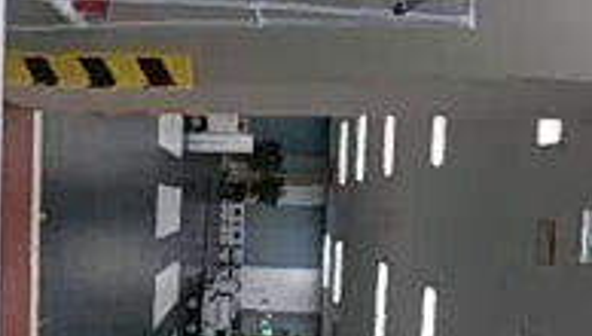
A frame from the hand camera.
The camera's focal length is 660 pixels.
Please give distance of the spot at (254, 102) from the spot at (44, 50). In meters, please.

0.80 meters

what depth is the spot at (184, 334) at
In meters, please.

9.10 meters

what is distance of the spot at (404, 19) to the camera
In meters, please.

1.87 meters

